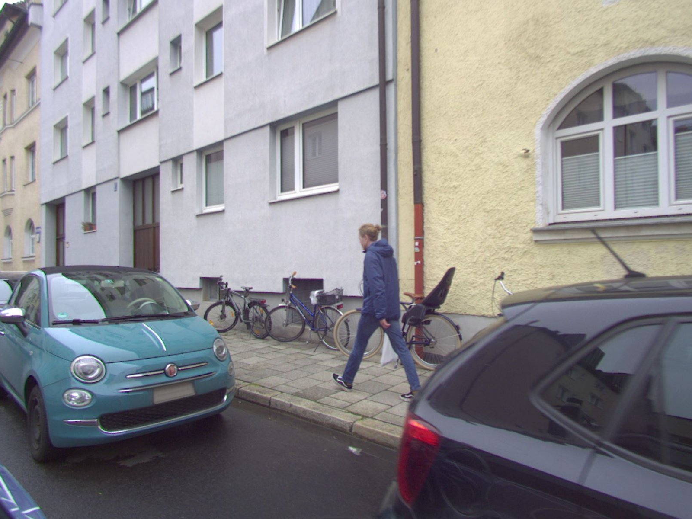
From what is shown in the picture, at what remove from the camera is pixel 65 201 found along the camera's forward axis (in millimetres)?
15984

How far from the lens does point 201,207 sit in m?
9.62

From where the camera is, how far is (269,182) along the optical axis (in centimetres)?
794

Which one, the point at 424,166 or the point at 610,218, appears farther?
the point at 424,166

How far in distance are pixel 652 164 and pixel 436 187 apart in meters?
2.32

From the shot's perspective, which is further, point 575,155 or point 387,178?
point 387,178

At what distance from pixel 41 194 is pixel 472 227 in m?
18.3

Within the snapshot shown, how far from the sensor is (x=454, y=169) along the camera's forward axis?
5604 millimetres

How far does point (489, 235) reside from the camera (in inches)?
208

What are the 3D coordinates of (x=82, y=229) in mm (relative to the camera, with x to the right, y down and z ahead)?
(-8682, -963, 14037)

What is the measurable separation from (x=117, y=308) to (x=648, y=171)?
6.06 meters

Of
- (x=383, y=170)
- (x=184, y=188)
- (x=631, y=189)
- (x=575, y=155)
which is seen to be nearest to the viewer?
(x=631, y=189)

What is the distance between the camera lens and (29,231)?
19277mm

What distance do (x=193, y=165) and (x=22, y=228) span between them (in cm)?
1510

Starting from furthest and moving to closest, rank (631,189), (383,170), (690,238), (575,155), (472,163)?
1. (383,170)
2. (472,163)
3. (575,155)
4. (631,189)
5. (690,238)

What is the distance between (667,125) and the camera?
4.36 m

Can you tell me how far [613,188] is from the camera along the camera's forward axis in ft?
15.2

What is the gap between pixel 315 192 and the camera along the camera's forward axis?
7348mm

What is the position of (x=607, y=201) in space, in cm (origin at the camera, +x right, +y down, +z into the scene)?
(282, -61, 472)

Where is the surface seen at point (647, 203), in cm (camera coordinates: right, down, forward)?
(309, -56, 448)

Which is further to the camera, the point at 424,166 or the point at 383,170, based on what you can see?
the point at 383,170

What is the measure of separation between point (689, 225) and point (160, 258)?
36.2 feet

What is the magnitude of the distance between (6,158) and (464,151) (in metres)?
24.0
